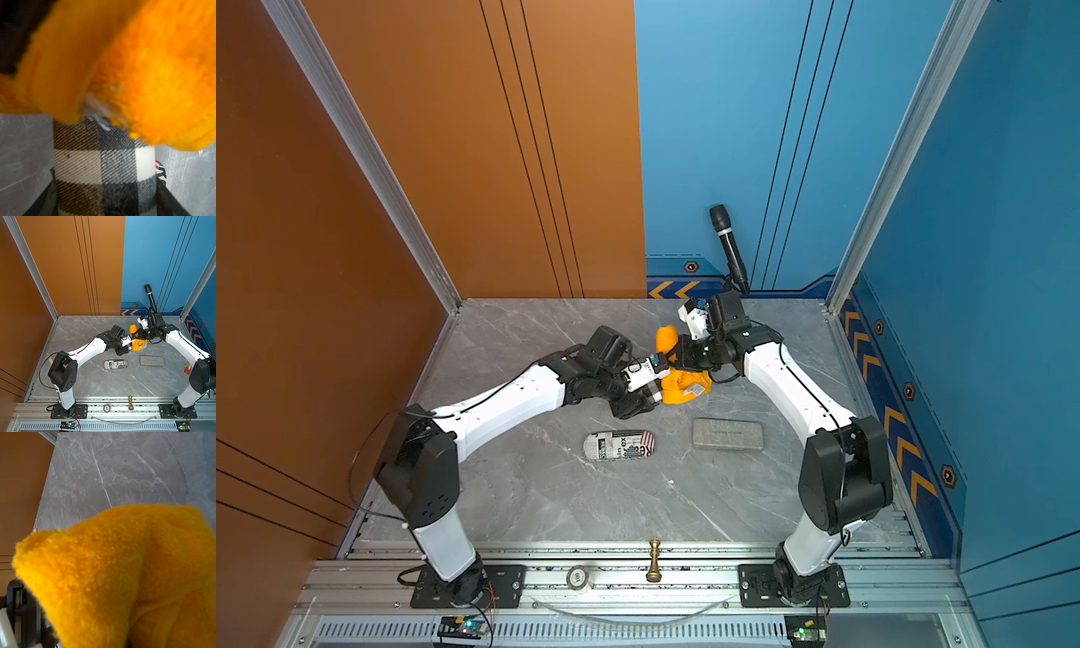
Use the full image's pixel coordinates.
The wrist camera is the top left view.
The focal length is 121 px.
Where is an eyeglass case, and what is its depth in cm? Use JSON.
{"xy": [102, 164], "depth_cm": 6.3}
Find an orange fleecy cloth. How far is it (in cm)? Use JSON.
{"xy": [171, 75], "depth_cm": 5.0}
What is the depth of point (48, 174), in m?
0.221
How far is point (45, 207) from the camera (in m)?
0.070
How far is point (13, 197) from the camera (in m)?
0.219
